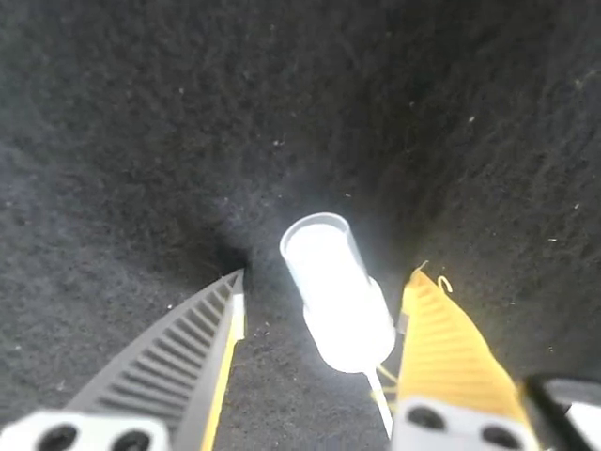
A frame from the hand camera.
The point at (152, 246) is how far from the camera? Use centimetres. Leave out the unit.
9.8
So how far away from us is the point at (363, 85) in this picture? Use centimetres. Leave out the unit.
8.7
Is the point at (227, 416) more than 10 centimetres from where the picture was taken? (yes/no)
Yes
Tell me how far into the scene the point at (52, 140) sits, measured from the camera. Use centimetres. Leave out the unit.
7.9
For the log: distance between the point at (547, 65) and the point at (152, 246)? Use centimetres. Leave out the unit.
9.8
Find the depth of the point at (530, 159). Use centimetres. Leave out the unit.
11.0
